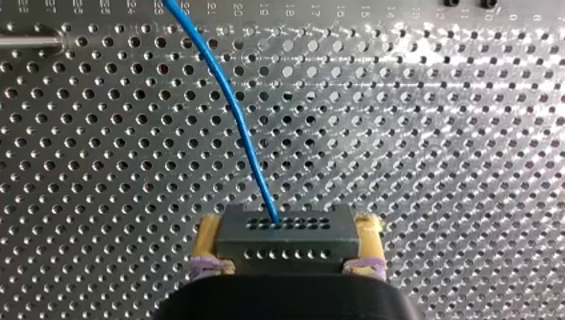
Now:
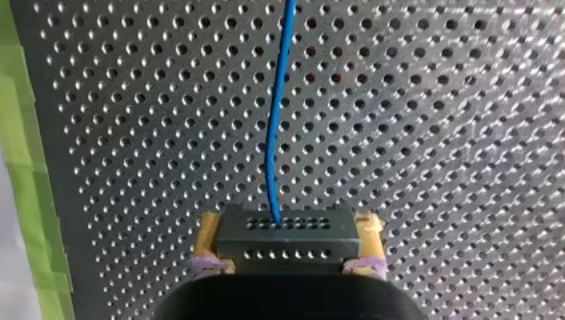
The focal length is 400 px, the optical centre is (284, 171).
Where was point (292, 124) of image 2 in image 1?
[122, 283]
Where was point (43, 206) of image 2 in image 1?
out of view
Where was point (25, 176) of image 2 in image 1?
out of view
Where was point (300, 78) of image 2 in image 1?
[123, 246]
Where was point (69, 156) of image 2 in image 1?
out of view
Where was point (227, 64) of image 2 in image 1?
[56, 238]
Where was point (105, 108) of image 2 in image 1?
out of view
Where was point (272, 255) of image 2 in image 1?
moved
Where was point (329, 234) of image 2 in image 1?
on the gripper
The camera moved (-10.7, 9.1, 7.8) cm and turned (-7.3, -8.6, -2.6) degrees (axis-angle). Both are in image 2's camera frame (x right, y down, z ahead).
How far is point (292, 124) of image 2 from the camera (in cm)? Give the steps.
Match in image 1: (122, 283)
Lens distortion: small
Without the rotation = (122, 283) rotated by (7.3, 8.6, 2.6) degrees = (188, 220)
Disparity in x = 188 - 292 = -104 px
Pixels from centre = 188 - 284 = -96 px
Depth = (focal length * move right - pixels from centre * move ahead) / disparity = (400 * (-10.7) - (-96) * 7.8) / (-104) = (-4280 - (-748.8)) / (-104) = -3531.2 / (-104) = 34.0 cm
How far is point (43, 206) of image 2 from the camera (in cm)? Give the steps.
Match in image 1: out of view, so can't triangulate
Depth ≈ 40.2 cm
